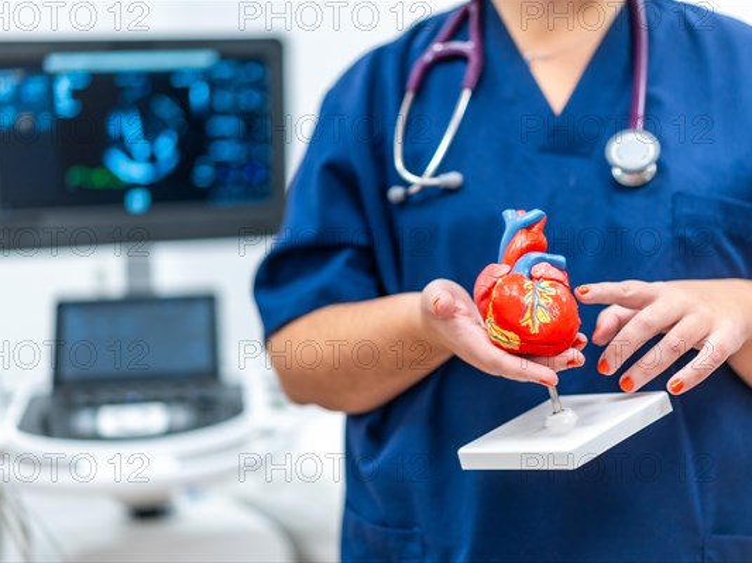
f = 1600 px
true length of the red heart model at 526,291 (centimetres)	11
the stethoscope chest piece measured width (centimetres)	4
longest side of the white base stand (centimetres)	17
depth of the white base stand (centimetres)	125
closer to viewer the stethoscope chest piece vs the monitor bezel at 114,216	stethoscope chest piece
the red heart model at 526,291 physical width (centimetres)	8
